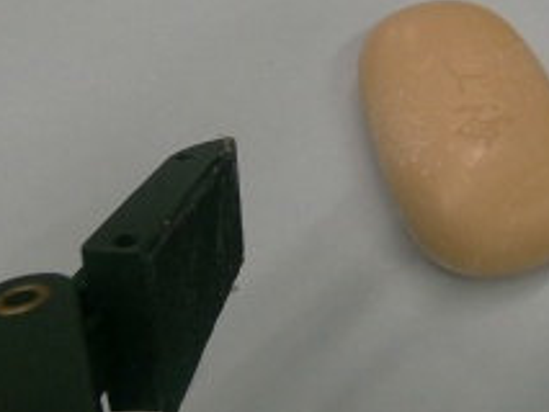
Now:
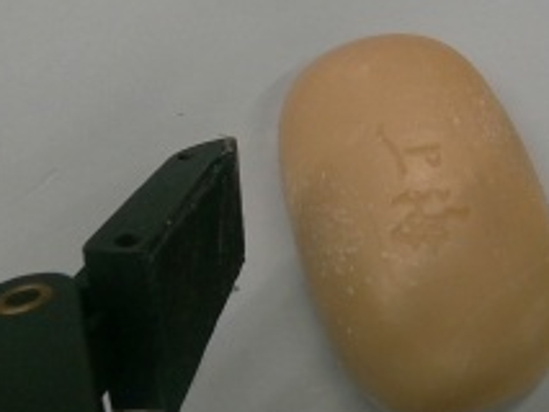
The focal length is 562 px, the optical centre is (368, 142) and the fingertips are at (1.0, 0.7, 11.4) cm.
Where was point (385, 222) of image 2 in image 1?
[450, 124]
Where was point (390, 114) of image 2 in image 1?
[450, 51]
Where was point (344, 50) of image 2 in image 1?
[406, 11]
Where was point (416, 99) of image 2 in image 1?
[469, 41]
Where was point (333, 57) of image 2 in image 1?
[398, 16]
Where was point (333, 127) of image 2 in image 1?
[406, 59]
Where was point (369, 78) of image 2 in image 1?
[432, 26]
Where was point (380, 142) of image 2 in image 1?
[443, 70]
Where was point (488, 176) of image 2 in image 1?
[526, 97]
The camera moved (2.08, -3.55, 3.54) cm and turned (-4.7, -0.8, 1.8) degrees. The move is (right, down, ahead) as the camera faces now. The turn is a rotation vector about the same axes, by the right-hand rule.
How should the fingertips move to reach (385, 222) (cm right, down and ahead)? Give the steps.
Same point in image 1: (450, 124)
Lens distortion: small
Corrected for the turn = (450, 124) rotated by (4.7, 0.8, -1.8) degrees = (457, 75)
Disparity in y = 75 - 222 = -147 px
Pixels from centre = 75 - 142 = -67 px
Depth = (focal length * move down - pixels from centre * move ahead) / disparity = (562 * (-3.55) - (-67) * 3.54) / (-147) = (-1995.1 - (-237.18)) / (-147) = -1757.92 / (-147) = 12.0 cm
Right of the camera = (x - centre x) * depth / focal length = (385 - 368) * 12.0 / 562 = 0.4 cm
Down from the camera = (y - centre y) * depth / focal length = (222 - 142) * 12.0 / 562 = 1.7 cm
From the fingertips = (right, down, depth) - fingertips = (0.4, 1.7, 12.0) - (1.0, 0.7, 11.4) = (-0.6, 1.0, 0.6) cm
Between the fingers? maybe
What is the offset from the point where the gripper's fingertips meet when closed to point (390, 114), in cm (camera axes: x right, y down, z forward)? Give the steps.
Same point in image 1: (450, 51)
Lens distortion: small
Corrected for the turn = (450, 51) rotated by (4.7, 0.8, -1.8) degrees = (456, 0)
Disparity in y = 0 - 114 = -114 px
Pixels from centre = 0 - 142 = -142 px
Depth = (focal length * move down - pixels from centre * move ahead) / disparity = (562 * (-3.55) - (-142) * 3.54) / (-114) = (-1995.1 - (-502.68)) / (-114) = -1492.42 / (-114) = 13.1 cm
Right of the camera = (x - centre x) * depth / focal length = (390 - 368) * 13.1 / 562 = 0.5 cm
Down from the camera = (y - centre y) * depth / focal length = (114 - 142) * 13.1 / 562 = -0.7 cm
From the fingertips = (right, down, depth) - fingertips = (0.5, -0.7, 13.1) - (1.0, 0.7, 11.4) = (-0.5, -1.4, 1.7) cm
Between the fingers? no
